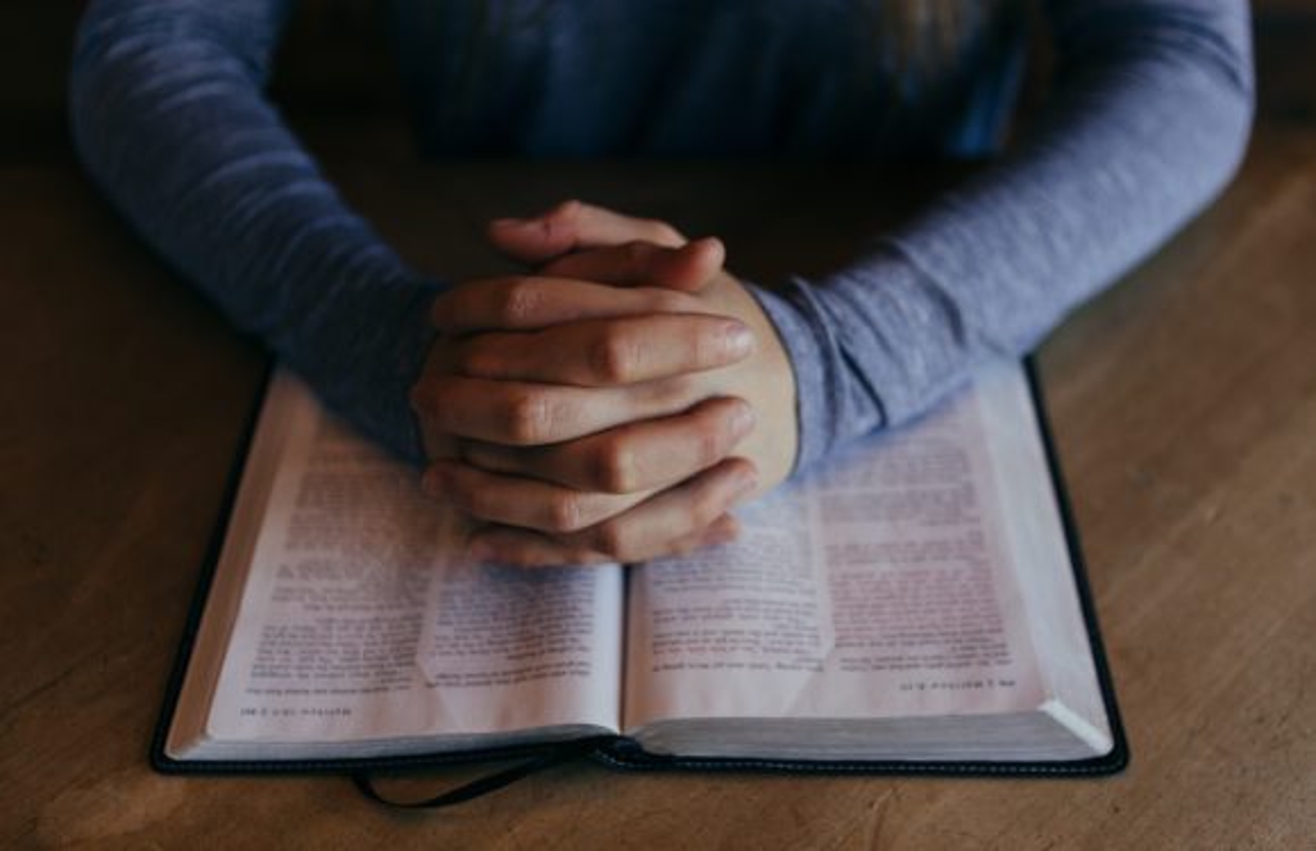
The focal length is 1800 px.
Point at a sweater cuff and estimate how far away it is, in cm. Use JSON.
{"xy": [804, 366], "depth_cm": 62.9}
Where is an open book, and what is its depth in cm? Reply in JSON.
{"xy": [654, 645], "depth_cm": 58.3}
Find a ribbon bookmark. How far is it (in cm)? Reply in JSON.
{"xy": [486, 779], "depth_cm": 56.3}
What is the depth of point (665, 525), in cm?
59.6
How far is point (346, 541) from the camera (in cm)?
62.0
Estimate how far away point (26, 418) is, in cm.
67.4
